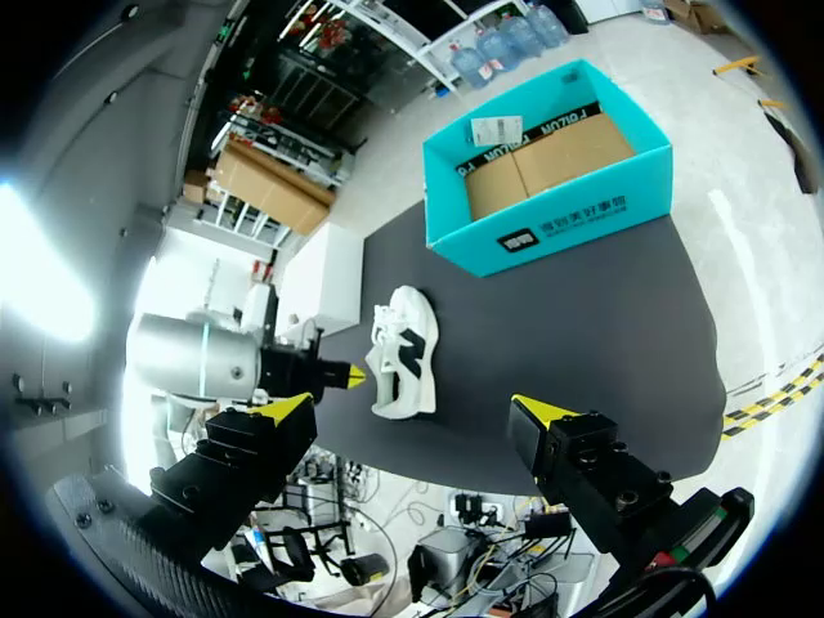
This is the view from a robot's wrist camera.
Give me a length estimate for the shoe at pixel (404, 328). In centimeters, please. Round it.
28 centimeters
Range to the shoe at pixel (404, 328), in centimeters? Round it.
55 centimeters
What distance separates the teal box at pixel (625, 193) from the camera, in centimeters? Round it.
26 centimeters
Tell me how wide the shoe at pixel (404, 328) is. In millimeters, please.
125 millimeters
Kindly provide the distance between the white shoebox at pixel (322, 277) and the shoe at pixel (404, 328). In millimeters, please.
327 millimeters
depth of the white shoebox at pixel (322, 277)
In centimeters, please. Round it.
73 centimeters
